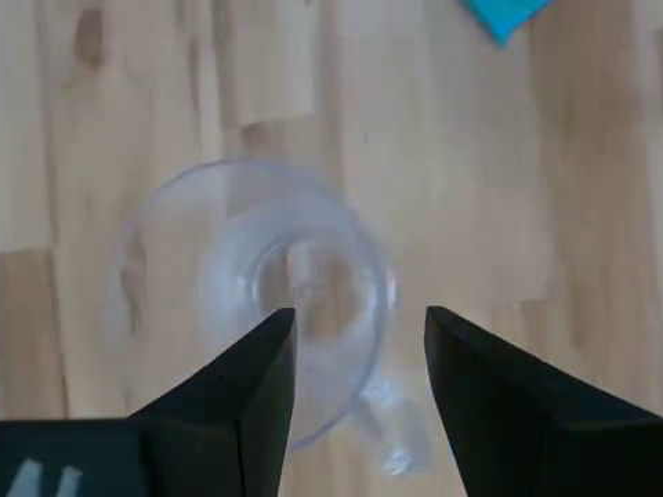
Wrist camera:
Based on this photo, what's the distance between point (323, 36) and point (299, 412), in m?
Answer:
In the real scene, point (323, 36) and point (299, 412) are separated by 0.164 m, point to point.
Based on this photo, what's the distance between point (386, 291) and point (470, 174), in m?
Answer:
In the real scene, point (386, 291) and point (470, 174) are separated by 0.059 m, point to point.
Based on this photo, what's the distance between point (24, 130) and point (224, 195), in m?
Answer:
In the real scene, point (24, 130) and point (224, 195) are separated by 0.116 m, point to point.
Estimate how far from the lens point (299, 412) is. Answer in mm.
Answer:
The depth of point (299, 412) is 191 mm.
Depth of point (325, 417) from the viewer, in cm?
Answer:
In camera coordinates, point (325, 417) has a depth of 18.9 cm.
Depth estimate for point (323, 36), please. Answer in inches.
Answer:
The distance between the lens and point (323, 36) is 7.8 in.
